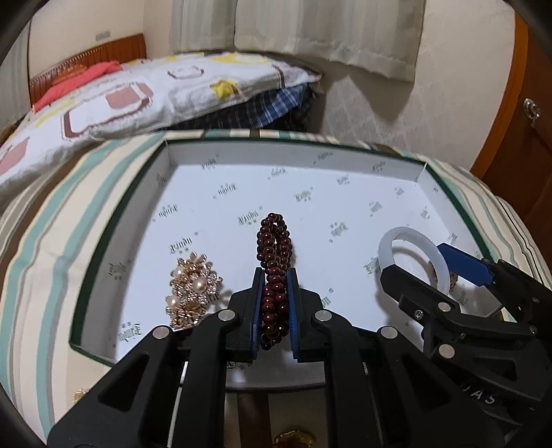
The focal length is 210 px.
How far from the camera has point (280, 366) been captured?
0.337 feet

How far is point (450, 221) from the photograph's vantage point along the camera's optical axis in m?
0.192

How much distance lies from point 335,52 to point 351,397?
0.934 meters

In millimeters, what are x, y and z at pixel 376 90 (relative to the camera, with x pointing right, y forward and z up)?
(388, 642, 512)

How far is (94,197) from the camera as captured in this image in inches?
6.92

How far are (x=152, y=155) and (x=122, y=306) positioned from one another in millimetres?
142

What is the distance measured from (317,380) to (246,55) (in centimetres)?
110.9

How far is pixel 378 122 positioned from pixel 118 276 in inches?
36.02

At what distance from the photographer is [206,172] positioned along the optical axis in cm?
21.6

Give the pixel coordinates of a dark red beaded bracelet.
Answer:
(274, 241)

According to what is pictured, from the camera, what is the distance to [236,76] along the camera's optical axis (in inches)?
21.58

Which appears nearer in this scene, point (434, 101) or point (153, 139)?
point (153, 139)

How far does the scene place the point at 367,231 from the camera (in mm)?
182

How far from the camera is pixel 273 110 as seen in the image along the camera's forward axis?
66.2cm

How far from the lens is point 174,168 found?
21.7 cm

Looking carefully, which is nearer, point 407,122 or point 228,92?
point 228,92

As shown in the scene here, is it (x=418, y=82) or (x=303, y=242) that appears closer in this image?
(x=303, y=242)

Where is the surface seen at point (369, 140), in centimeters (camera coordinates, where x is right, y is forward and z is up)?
(39.8, 79.6, 34.7)
